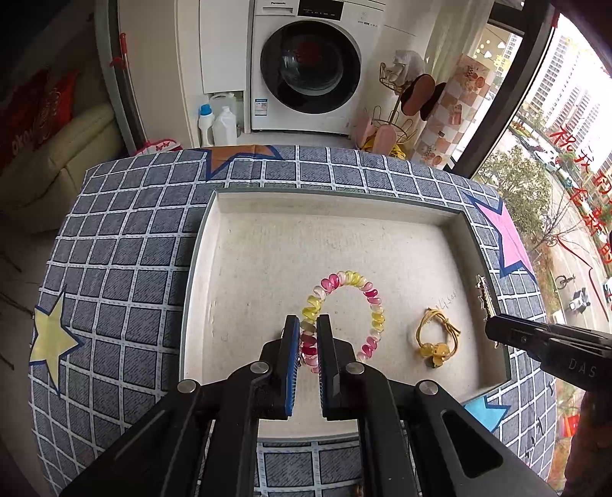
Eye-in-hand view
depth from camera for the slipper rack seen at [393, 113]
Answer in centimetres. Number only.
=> 100.8
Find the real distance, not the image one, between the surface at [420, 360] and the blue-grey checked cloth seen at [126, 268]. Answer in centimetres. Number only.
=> 30.0
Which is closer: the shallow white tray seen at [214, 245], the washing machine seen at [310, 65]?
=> shallow white tray
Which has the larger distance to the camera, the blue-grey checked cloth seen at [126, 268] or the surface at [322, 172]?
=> surface at [322, 172]
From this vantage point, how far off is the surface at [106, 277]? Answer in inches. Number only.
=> 7.1
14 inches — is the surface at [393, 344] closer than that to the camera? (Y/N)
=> Y
